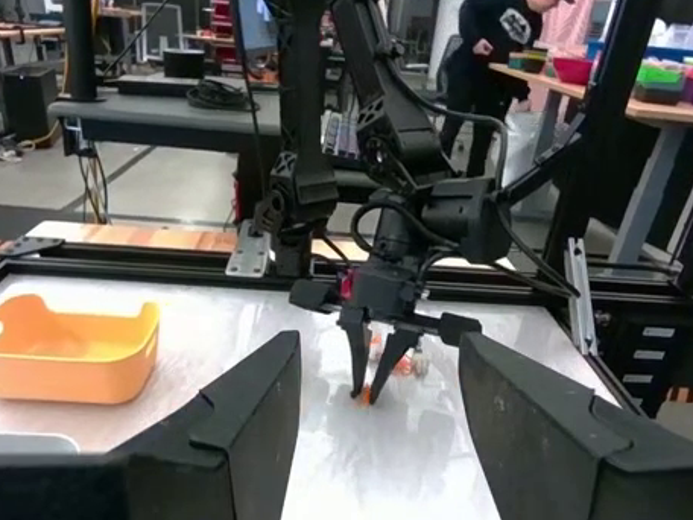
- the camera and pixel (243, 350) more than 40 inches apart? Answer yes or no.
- no
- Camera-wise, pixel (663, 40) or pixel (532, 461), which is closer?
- pixel (532, 461)
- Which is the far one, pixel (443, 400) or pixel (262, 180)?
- pixel (262, 180)
